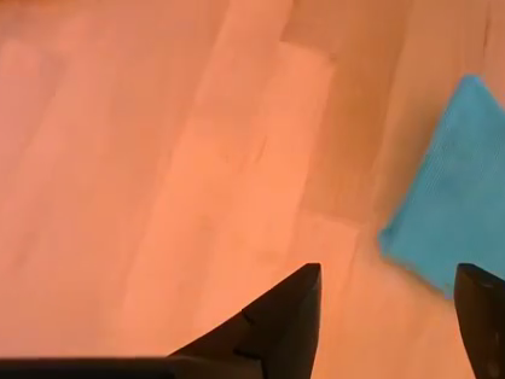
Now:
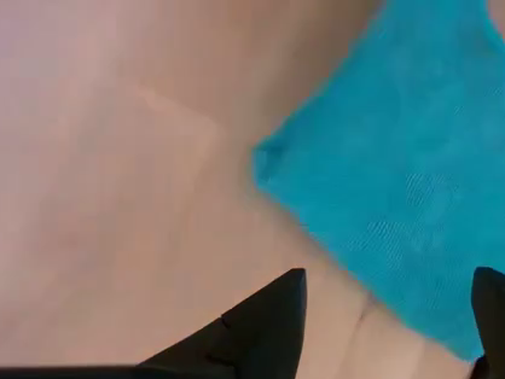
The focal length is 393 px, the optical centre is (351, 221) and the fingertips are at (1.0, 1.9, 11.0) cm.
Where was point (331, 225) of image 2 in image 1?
[438, 271]
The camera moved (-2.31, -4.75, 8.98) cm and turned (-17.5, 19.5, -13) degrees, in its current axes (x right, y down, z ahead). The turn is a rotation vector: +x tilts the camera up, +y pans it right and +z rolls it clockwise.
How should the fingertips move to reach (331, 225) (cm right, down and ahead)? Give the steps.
Same point in image 1: (438, 271)
Lens distortion: small
Without the rotation = (438, 271) rotated by (17.5, -19.5, 13) degrees = (303, 153)
Disparity in y = 153 - 225 = -72 px
Pixels from centre = 153 - 221 = -68 px
Depth = (focal length * move down - pixels from centre * move ahead) / disparity = (393 * (-4.75) - (-68) * 8.98) / (-72) = (-1866.75 - (-610.64)) / (-72) = -1256.11 / (-72) = 17.4 cm
Right of the camera = (x - centre x) * depth / focal length = (331 - 351) * 17.4 / 393 = -0.9 cm
Down from the camera = (y - centre y) * depth / focal length = (225 - 221) * 17.4 / 393 = 0.2 cm
From the fingertips = (right, down, depth) - fingertips = (-0.9, 0.2, 17.4) - (1.0, 1.9, 11.0) = (-1.9, -1.7, 6.4) cm
Between the fingers? no
